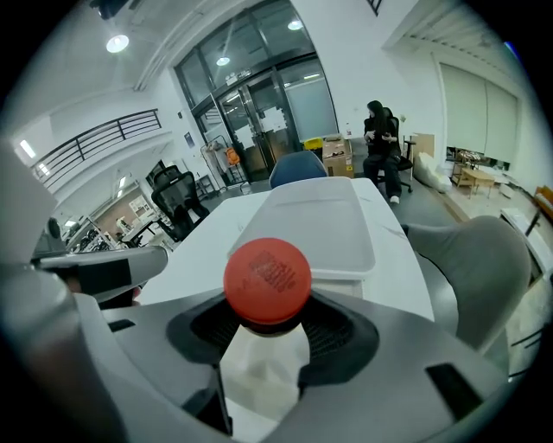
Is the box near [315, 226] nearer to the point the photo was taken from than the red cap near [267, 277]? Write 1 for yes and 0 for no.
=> 0
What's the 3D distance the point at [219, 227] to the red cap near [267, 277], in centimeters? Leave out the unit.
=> 41.1
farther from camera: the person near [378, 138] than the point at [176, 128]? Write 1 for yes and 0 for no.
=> 0
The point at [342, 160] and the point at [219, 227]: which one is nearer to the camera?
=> point at [219, 227]
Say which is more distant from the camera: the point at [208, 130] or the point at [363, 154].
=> point at [208, 130]
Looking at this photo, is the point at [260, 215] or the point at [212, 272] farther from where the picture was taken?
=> point at [212, 272]
